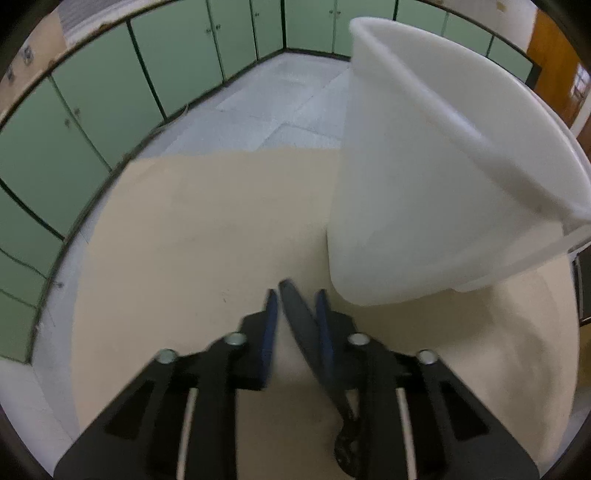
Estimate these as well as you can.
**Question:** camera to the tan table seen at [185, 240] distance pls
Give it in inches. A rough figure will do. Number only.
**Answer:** 6

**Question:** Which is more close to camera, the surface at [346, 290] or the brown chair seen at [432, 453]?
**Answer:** not in frame

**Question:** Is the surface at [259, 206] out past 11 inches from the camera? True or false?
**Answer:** false

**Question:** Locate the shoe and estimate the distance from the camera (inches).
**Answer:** shoe not visible

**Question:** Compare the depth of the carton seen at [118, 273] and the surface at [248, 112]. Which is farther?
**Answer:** carton not found

